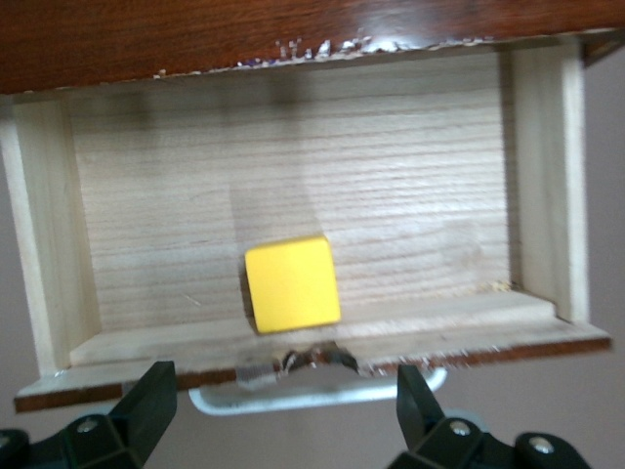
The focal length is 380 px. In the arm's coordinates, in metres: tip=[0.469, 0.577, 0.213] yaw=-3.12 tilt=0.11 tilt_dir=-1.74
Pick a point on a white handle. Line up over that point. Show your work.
White handle: at (213, 401)
Where the gripper would land: (293, 335)
Offset right in the picture ≈ -0.051 m
Offset up in the picture ≈ -0.043 m
Picture right, in the arm's axes = (cos(yaw), sin(yaw)) = (cos(-3.12), sin(-3.12)) = (-1.000, -0.022)
Picture up, in the arm's axes = (-sin(yaw), cos(yaw)) = (0.022, -1.000)
Move = offset right · picture right + offset up · picture up = -0.051 · (-1.000, -0.022) + (-0.043) · (0.022, -1.000) = (0.050, 0.044) m
Goal = tip + move = (0.469, 0.577) + (0.050, 0.044) = (0.519, 0.621) m
Length of the move = √(0.050² + 0.044²) = 0.067 m
Already lined up (within 0.02 m)? 0.067 ≥ 0.02, so no
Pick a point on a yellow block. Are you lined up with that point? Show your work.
Yellow block: at (291, 277)
Where the gripper would land: (293, 335)
Offset right in the picture ≈ 0.000 m
Offset up in the picture ≈ 0.035 m
Picture right, in the arm's axes = (cos(yaw), sin(yaw)) = (cos(-3.12), sin(-3.12)) = (-1.000, -0.022)
Picture up, in the arm's axes = (-sin(yaw), cos(yaw)) = (0.022, -1.000)
Move = offset right · picture right + offset up · picture up = 0.000 · (-1.000, -0.022) + 0.035 · (0.022, -1.000) = (0.001, -0.035) m
Goal = tip + move = (0.469, 0.577) + (0.001, -0.035) = (0.470, 0.542) m
Length of the move = √(0.001² + (-0.035)²) = 0.035 m
Lined up (within 0.02 m)? 0.035 ≥ 0.02, so no
